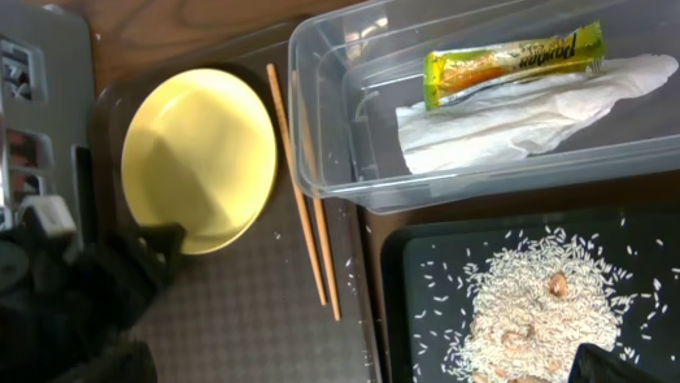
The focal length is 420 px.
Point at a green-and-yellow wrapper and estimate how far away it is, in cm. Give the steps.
Location: (462, 70)
Endpoints: (424, 82), (602, 41)
Apparent size = √((602 - 424)² + (82 - 41)²) = 183 px
Actual size ≈ 13.1 cm
Distance = focal length × actual size / apparent size = 420 × 13.1 / 183 = 30.1 cm
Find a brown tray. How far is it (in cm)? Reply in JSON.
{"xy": [270, 370], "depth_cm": 40.5}
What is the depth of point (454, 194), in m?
0.329
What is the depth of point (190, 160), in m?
0.441
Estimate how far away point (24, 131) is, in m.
0.411
